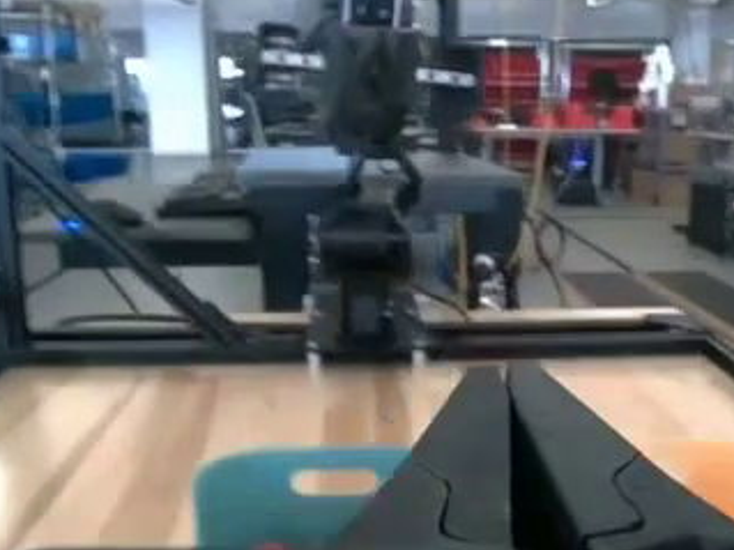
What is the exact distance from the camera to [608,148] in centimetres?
563.5

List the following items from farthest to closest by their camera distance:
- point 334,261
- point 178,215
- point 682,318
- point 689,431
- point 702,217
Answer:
point 702,217 > point 178,215 > point 682,318 > point 334,261 > point 689,431

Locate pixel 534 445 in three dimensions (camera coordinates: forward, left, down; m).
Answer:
(0.077, -0.018, 0.018)

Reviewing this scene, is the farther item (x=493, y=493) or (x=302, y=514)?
(x=302, y=514)

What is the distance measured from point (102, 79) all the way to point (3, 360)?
488.6 centimetres

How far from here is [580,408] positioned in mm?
88

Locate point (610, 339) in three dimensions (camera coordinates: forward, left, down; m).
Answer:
(0.784, -0.264, 0.070)

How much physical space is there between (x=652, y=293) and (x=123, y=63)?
3.787m

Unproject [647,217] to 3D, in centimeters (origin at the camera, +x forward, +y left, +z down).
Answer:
(565.3, -220.2, -44.9)

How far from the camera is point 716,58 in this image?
523.2 centimetres

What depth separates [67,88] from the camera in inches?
205.13

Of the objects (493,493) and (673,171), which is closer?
(493,493)

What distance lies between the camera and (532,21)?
536.8 centimetres

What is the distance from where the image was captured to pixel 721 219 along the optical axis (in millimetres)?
4939

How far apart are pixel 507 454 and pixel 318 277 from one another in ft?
2.376

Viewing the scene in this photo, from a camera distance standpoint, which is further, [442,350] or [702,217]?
[702,217]

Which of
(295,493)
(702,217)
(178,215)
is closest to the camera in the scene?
(295,493)

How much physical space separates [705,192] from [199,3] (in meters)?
3.738

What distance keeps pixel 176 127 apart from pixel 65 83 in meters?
0.809

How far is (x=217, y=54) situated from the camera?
16.843 feet

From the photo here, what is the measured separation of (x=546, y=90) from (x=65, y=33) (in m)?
3.377

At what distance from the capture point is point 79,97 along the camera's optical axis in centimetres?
521.5

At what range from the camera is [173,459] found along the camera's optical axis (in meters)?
0.576
